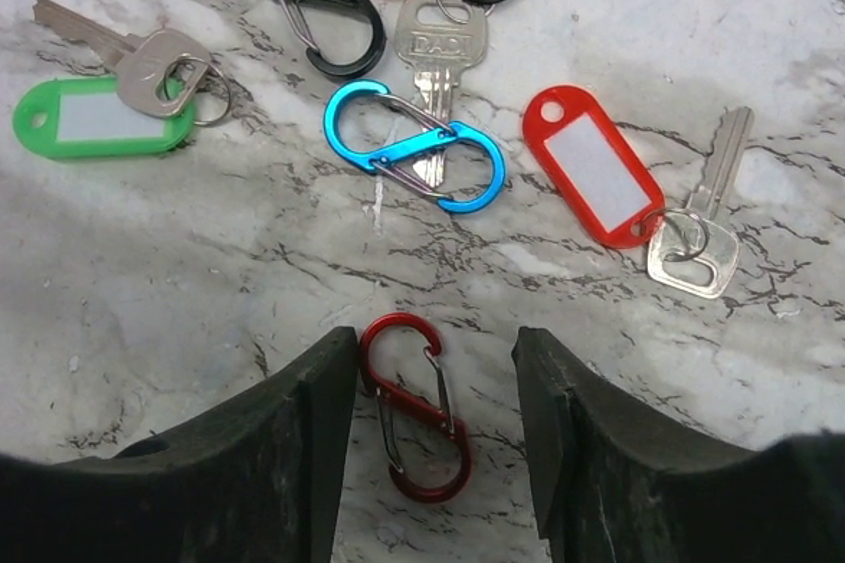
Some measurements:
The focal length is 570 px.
(1) Nearest to the fingers out of the green tag at 68,118 and the blue carabiner at 442,133? Tell me briefly.
Solution: closer: the blue carabiner
(2) Estimate how much forward motion is left before the fingertips draw level with the metal key at 667,248. Tell me briefly.
Solution: Still 1.9 centimetres.
(3) So is the silver key at 141,61 closer to the fingertips, or the red tag at 580,150? Tell me briefly.
Solution: That's the red tag.
(4) Is the metal key at 667,248 right of the gripper or left of it? Tell me briefly.
Solution: Right, as far as I can tell.
